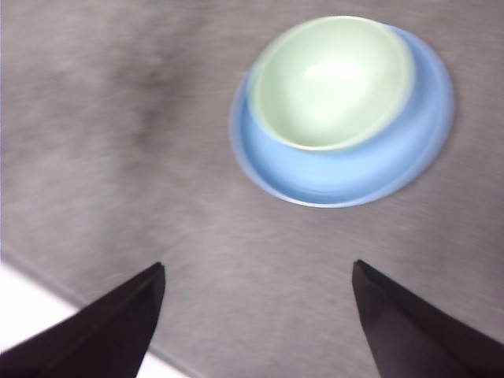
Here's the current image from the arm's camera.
Does reaching the blue plate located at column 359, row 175 mean moving the hand left or right?
right
quick check: the green bowl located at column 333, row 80 left or right of the tool tip
right
In the hand cam, gripper up or down to aim squarely at the green bowl?
up
What's the camera depth reading for the green bowl?
about 37 cm
How much reach is still needed along the approach axis to get level with the blue plate?
about 21 cm
